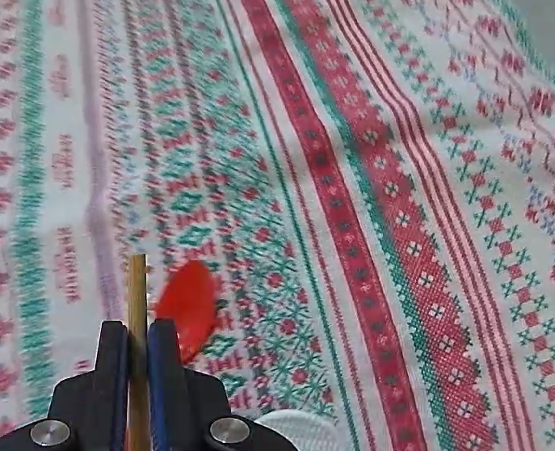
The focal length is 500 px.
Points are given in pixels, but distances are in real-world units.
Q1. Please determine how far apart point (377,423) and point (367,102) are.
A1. about 15.2cm

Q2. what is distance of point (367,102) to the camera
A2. about 24.9cm

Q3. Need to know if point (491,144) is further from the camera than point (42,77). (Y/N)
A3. N

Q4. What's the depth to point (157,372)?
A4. about 9.9cm

